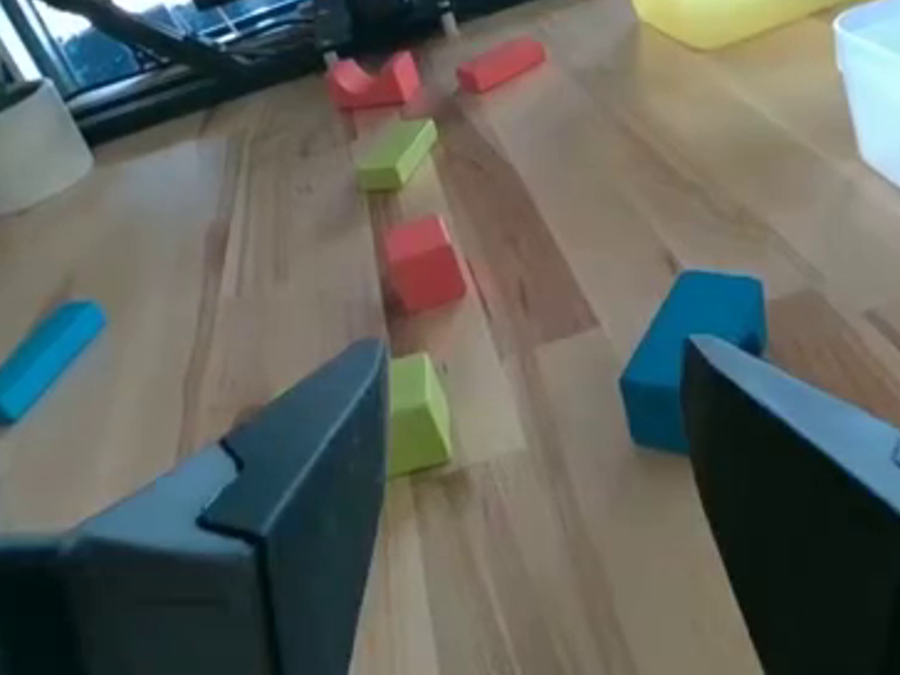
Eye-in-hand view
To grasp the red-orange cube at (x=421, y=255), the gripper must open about 32 mm.
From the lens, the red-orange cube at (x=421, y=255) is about 362 mm away.
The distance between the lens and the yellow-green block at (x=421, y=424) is 282 mm.
